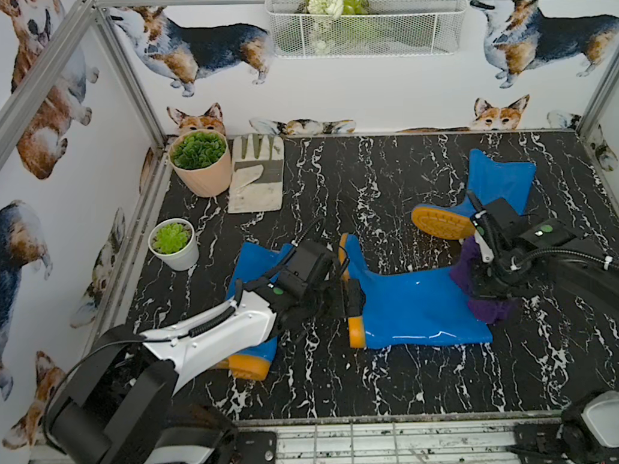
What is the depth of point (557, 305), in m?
0.929
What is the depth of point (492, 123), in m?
1.266
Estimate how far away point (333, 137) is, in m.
1.257
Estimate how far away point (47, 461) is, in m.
0.762
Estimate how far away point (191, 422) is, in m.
0.582
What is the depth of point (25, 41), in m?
0.765
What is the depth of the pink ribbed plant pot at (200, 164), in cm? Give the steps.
Physical span: about 16.8 cm
Edge pixels: (200, 129), (200, 198)
Apparent span = 198 - 129 = 69 px
Focal length: about 450 px
Depth = focal length * physical span / apparent span = 450 * 16.8 / 69 = 109.6 cm
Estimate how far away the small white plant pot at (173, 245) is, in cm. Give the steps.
Physical span: about 9.9 cm
Edge pixels: (148, 245), (198, 245)
Apparent span = 198 - 148 = 50 px
Depth = focal length * physical span / apparent span = 450 * 9.9 / 50 = 89.1 cm
